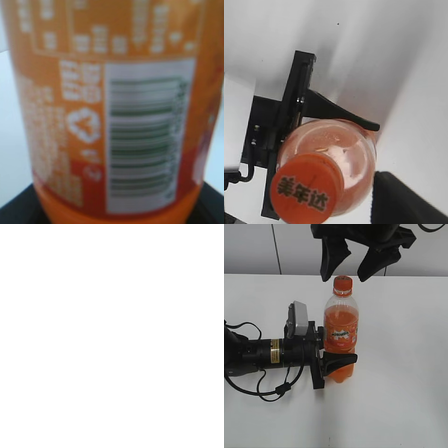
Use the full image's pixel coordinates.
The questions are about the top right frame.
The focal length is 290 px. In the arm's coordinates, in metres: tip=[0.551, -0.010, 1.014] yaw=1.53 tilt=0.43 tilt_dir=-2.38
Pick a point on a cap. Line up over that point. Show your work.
Cap: at (306, 193)
Going straight down, the gripper lands at: (300, 193)
Gap right in the picture ≈ 0.002 m
Gap up in the picture ≈ 0.000 m
Picture right, in the arm's axes = (cos(yaw), sin(yaw)) = (cos(1.53), sin(1.53)) = (0.041, 0.999)
Picture up, in the arm's axes = (-sin(yaw), cos(yaw)) = (-0.999, 0.041)
Move = gap right × picture right + gap up × picture up = 0.002 × (0.041, 0.999) + 0.000 × (-0.999, 0.041) = (0.000, 0.002) m
Target = tip + move = (0.551, -0.010) + (0.000, 0.002) = (0.551, -0.008) m
Length of the move = √(0.000² + 0.002²) = 0.002 m
Lined up to begin with (within 0.02 m)? 0.002 < 0.02, so yes
